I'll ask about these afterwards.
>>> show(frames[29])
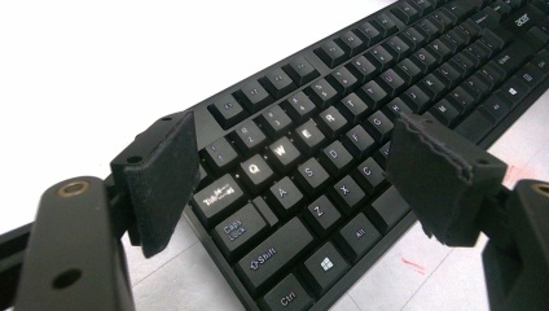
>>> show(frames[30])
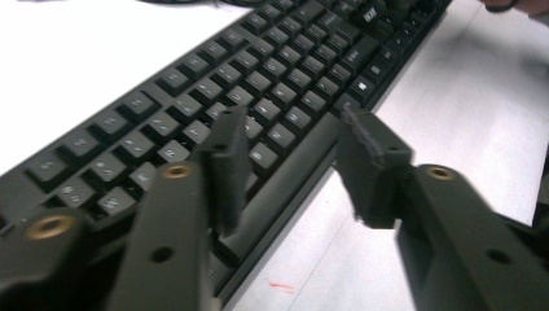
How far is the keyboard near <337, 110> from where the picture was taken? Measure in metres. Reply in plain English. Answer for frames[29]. Estimated at 0.170 m.
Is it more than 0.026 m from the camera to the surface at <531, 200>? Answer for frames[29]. Yes.
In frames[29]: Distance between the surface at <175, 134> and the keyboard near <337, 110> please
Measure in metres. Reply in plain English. Straight line: 0.108 m.
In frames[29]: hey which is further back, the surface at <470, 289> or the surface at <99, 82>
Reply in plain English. Probably the surface at <99, 82>.
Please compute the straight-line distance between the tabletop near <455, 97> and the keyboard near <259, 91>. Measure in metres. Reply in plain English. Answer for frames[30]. ~0.181 m
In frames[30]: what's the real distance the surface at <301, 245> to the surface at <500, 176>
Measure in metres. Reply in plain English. Close to 0.168 m.
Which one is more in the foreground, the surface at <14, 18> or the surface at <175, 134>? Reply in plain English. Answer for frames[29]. It looks like the surface at <175, 134> is nearer.
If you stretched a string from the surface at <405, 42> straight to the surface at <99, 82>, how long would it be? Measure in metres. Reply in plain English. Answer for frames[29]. Straight line: 0.217 m.
